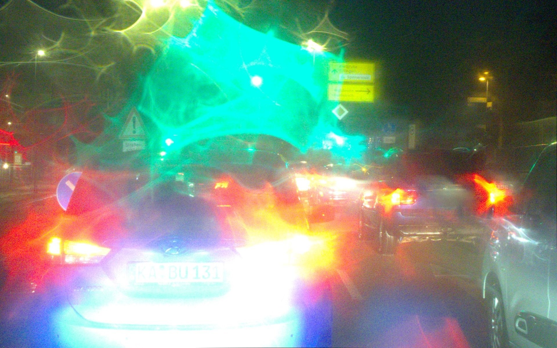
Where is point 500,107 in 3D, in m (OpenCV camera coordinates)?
(9.67, -2.72, 42.89)

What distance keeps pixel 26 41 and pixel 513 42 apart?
35736mm

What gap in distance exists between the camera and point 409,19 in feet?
157

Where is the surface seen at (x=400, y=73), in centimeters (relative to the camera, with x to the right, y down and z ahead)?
(598, -468, 4820)

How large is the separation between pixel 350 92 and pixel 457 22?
20.0 feet

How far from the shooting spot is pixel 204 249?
531cm

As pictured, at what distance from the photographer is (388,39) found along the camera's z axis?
48.1 m

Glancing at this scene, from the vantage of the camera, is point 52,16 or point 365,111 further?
point 365,111

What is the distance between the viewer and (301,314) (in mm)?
5296

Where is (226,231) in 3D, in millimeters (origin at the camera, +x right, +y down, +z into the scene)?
(-266, 322, 5260)

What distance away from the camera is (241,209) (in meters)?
5.30

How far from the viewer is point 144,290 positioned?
5.23 meters

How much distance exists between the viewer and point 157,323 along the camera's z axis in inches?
207

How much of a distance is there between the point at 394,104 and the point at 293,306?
143ft

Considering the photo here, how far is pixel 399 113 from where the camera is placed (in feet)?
146

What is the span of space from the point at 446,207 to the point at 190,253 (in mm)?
10337

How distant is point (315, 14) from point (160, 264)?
4356 cm

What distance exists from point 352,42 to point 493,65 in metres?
6.82

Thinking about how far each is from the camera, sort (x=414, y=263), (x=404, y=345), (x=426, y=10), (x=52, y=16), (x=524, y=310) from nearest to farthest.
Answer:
1. (x=524, y=310)
2. (x=404, y=345)
3. (x=52, y=16)
4. (x=414, y=263)
5. (x=426, y=10)

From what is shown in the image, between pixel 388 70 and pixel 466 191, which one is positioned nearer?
pixel 466 191

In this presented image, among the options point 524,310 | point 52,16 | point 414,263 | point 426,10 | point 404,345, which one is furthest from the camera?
point 426,10

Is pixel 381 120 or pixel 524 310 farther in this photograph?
pixel 381 120

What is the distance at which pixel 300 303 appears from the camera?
5.31 metres
